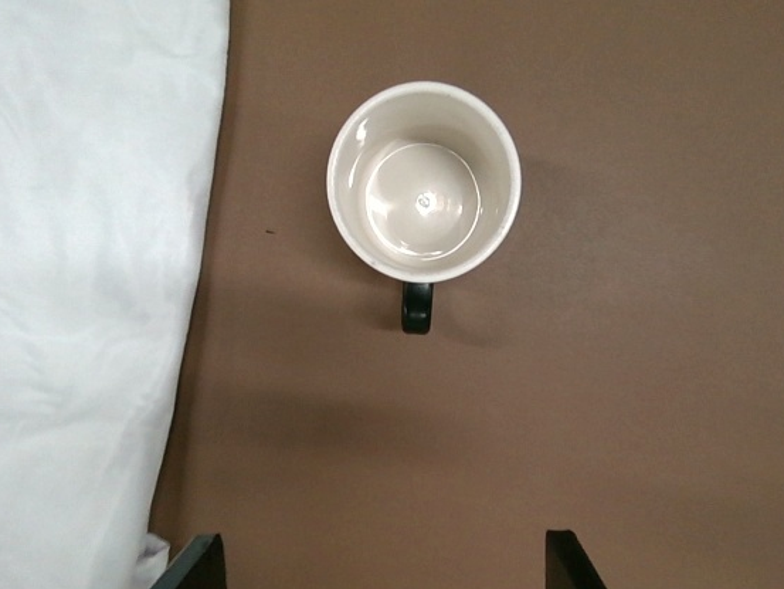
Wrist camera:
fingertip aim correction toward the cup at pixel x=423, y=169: Right 1.4 centimetres, then up 14.5 centimetres.
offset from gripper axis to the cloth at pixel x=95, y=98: Left 19.2 centimetres, then up 19.1 centimetres.
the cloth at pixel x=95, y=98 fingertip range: 33.8 centimetres.
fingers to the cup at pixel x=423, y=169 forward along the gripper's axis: 19.3 centimetres.
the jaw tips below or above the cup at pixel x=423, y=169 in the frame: Below.
